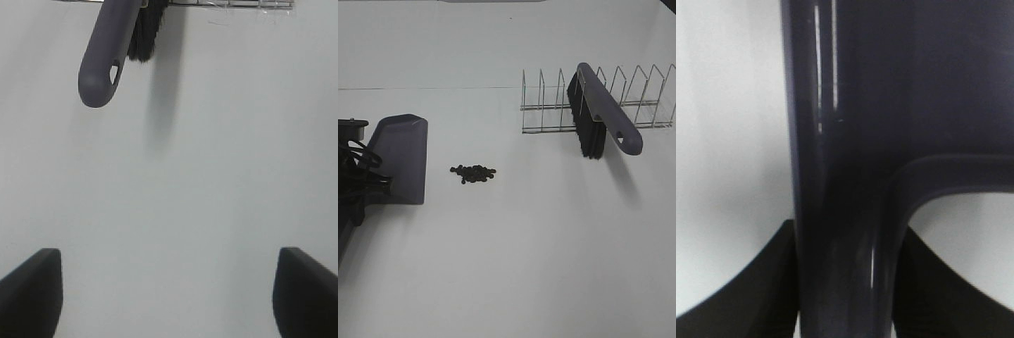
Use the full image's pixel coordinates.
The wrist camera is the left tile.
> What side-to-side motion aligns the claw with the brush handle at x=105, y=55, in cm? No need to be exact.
4 cm left
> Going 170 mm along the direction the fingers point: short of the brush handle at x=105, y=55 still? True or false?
True
